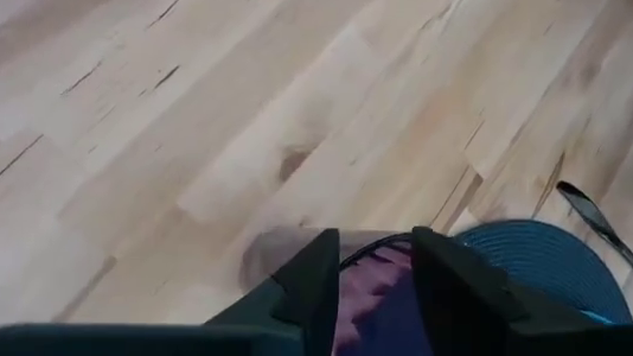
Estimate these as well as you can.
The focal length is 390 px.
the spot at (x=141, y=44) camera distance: 24.2 centimetres
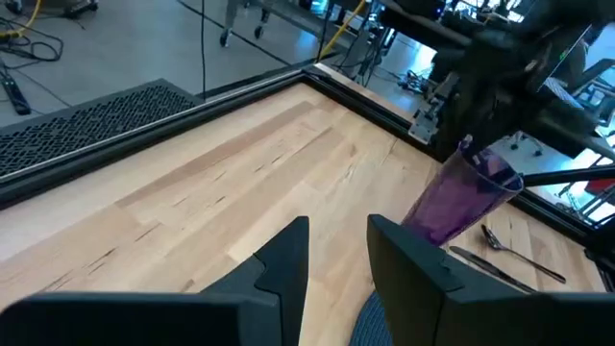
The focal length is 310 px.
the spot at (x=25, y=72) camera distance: 168.2 centimetres
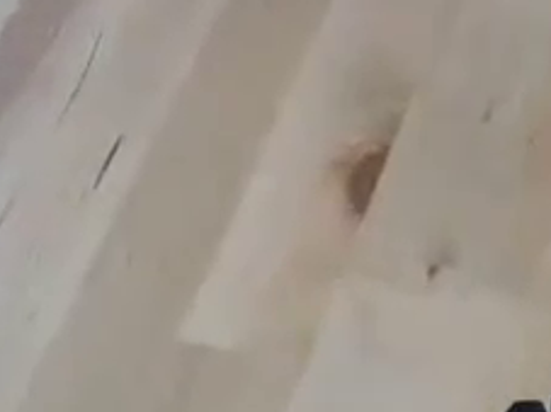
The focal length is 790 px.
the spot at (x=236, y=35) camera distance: 32.2 centimetres
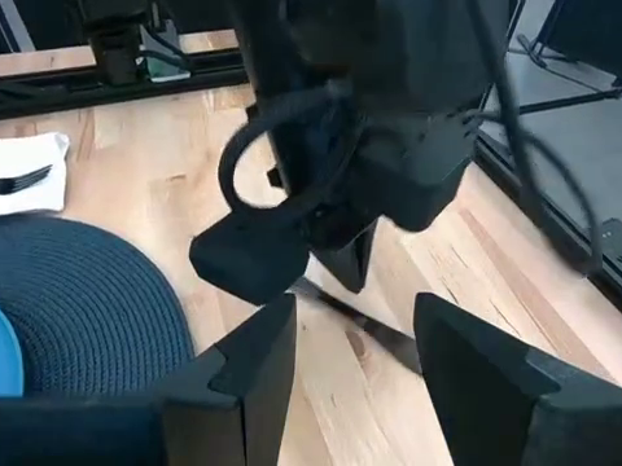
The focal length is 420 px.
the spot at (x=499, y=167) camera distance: 45.3 centimetres
